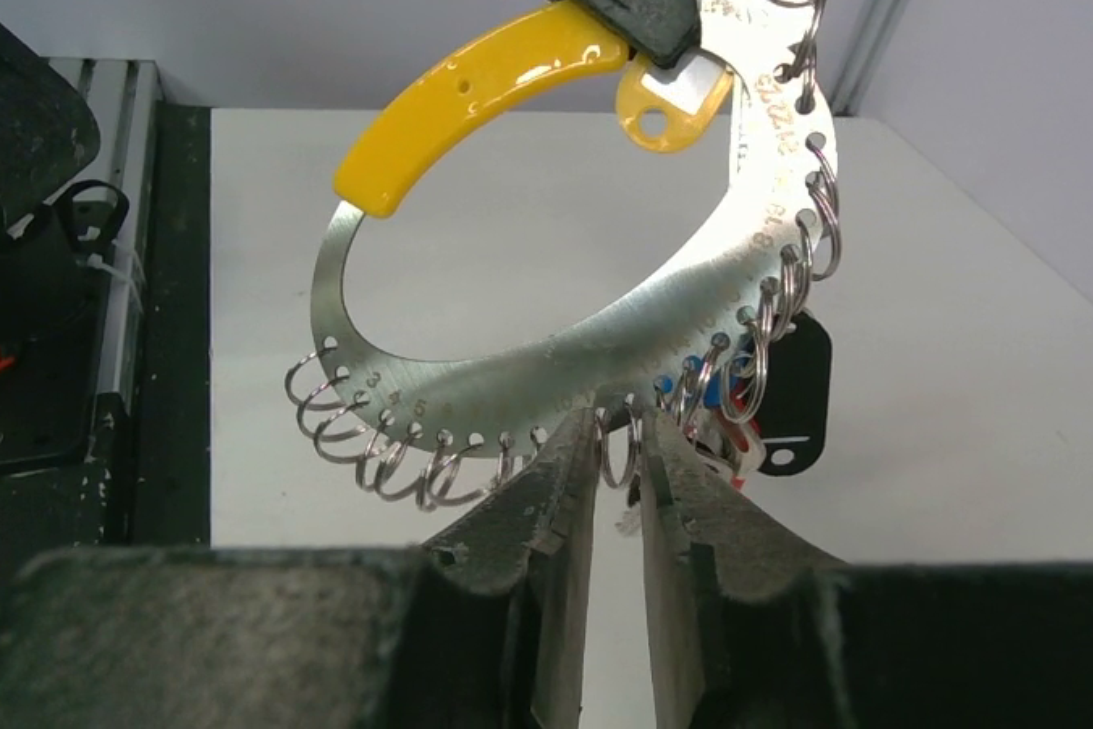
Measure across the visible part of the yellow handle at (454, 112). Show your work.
Real size ≈ 6.9 cm
Edge pixels: (335, 188), (597, 22)
Size in pixels = √((597 − 335)² + (188 − 22)²) = 310 px
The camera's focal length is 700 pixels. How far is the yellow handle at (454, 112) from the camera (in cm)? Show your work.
Depth = focal length × real size / size in pixels = 700 × 6.9 / 310 = 15.6 cm
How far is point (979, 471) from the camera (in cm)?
44.8
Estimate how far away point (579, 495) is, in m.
0.099
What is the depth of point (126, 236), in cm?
42.7
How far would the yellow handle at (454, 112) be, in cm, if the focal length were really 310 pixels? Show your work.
Depth = focal length × real size / size in pixels = 310 × 6.9 / 310 = 6.9 cm
